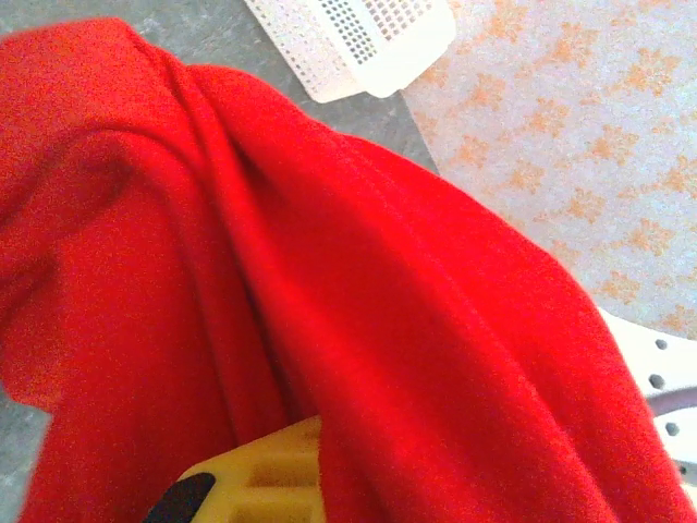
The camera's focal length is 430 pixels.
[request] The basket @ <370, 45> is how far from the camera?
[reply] It's about 623 millimeters away.
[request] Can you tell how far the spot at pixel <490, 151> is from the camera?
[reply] Roughly 675 millimeters from the viewpoint.
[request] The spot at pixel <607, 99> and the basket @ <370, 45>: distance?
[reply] Around 329 millimeters, point to point.
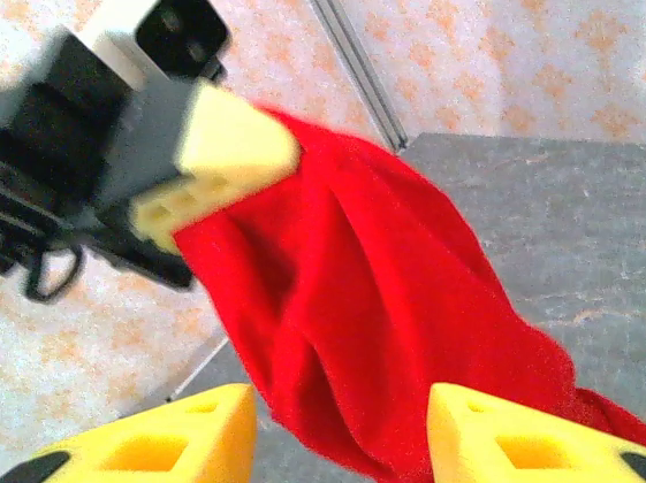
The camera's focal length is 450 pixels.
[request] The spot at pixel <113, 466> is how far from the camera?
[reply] It's about 67 millimeters away.
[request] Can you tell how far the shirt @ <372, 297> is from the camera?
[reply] Roughly 150 millimeters from the viewpoint.
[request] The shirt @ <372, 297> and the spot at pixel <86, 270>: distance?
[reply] Around 639 millimeters, point to point.
